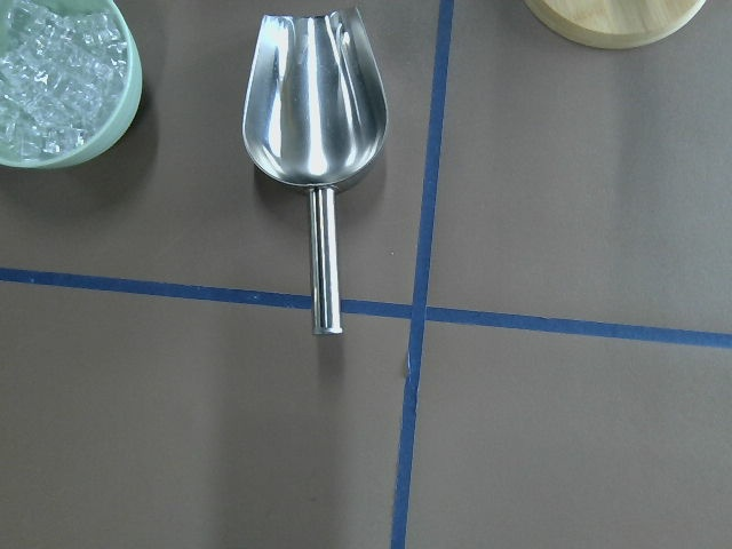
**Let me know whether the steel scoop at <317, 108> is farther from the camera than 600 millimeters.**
No

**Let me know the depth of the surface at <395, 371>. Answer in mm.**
Somewhere near 378 millimeters.

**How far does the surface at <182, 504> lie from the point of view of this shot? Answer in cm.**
Roughly 37.9 centimeters.

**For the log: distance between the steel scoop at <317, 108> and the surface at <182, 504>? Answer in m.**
I get 0.298 meters.

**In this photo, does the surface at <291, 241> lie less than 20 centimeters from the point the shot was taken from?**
No

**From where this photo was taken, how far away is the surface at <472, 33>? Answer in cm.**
39.2 centimeters, roughly.

